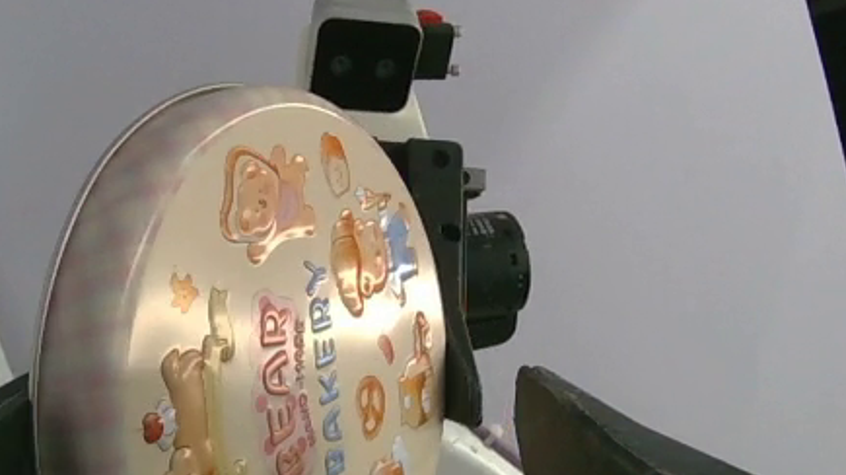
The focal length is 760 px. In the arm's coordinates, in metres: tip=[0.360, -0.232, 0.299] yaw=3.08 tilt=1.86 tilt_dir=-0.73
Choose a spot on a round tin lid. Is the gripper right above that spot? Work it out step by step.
Round tin lid: at (236, 380)
Going straight down, the gripper lands at: (262, 391)
Gap right in the picture ≈ -0.005 m
Gap up in the picture ≈ -0.005 m
Picture right, in the arm's axes = (cos(yaw), sin(yaw)) = (cos(3.08), sin(3.08)) = (-0.998, 0.062)
Picture up, in the arm's axes = (-sin(yaw), cos(yaw)) = (-0.062, -0.998)
Move = gap right × picture right + gap up × picture up = -0.005 × (-0.998, 0.062) + (-0.005) × (-0.062, -0.998) = (0.005, 0.005) m
Goal = tip + move = (0.360, -0.232) + (0.005, 0.005) = (0.365, -0.227) m
Length of the move = √(0.005² + 0.005²) = 0.007 m
Lined up (within 0.02 m)? 0.007 < 0.02, so yes
